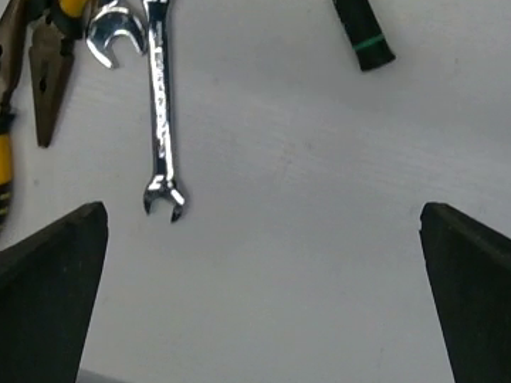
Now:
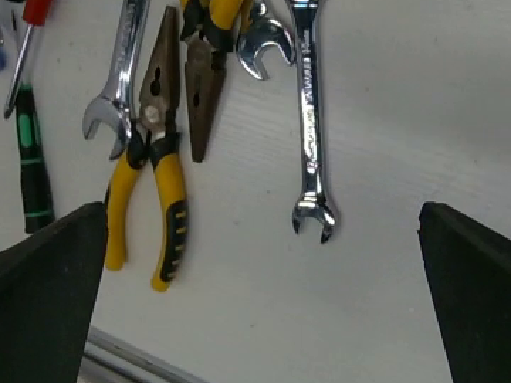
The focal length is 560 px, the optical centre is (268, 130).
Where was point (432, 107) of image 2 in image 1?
[273, 98]
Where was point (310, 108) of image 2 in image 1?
[162, 97]
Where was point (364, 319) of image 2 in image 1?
[210, 288]
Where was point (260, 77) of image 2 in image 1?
[110, 65]
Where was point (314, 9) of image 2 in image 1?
[166, 3]
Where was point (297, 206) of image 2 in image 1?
[148, 188]
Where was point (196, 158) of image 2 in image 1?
[42, 143]
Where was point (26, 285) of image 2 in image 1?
on the gripper
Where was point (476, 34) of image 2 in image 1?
[312, 37]
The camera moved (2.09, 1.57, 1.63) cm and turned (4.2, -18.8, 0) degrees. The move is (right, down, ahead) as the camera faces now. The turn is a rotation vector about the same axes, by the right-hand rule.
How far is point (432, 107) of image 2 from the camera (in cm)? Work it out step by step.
Same point in image 1: (273, 98)
Lens distortion: small
Without the rotation = (273, 98) rotated by (-4.2, 18.8, 0) degrees = (464, 139)
Shift in x = 464 − 432 = 32 px
Pixels from centre = 464 − 268 = 196 px
Depth = (focal length × move right − pixels from centre × move ahead) ÷ shift = (560 × 2.09 − 196 × 1.63) ÷ 32 = (1170.4 − 319.48) ÷ 32 = 850.92 ÷ 32 = 26.6 cm
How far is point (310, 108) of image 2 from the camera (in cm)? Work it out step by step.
Same point in image 1: (162, 97)
Lens distortion: small
Without the rotation = (162, 97) rotated by (-4.2, 18.8, 0) degrees = (348, 139)
Shift in x = 348 − 310 = 38 px
Pixels from centre = 348 − 268 = 80 px
Depth = (focal length × move right − pixels from centre × move ahead) ÷ shift = (560 × 2.09 − 80 × 1.63) ÷ 38 = (1170.4 − 130.4) ÷ 38 = 1040 ÷ 38 = 27.4 cm
